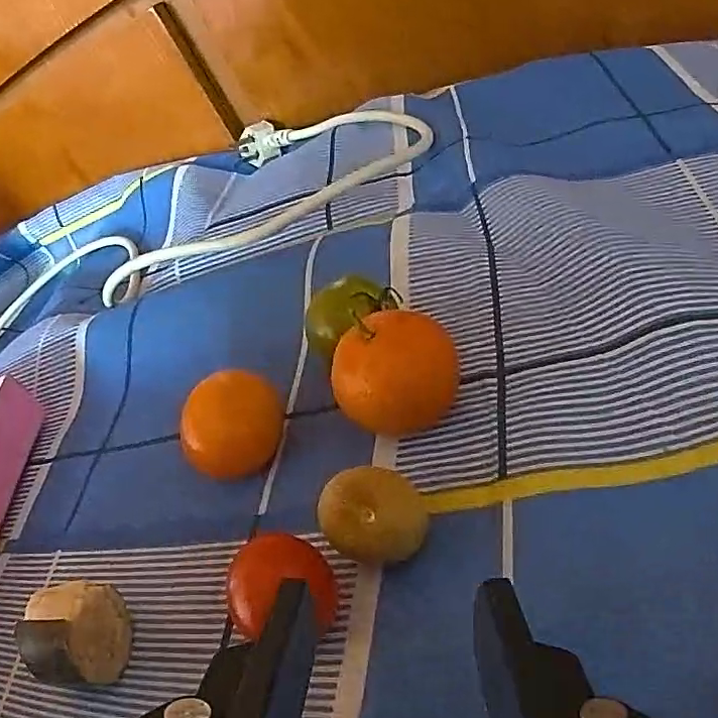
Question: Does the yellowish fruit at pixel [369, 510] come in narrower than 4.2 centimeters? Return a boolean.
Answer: true

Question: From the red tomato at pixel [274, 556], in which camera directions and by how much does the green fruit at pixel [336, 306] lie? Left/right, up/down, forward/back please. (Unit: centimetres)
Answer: right by 0.9 centimeters; up by 7.3 centimeters; forward by 6.1 centimeters

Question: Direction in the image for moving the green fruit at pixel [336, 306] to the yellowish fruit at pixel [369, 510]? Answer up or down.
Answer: down

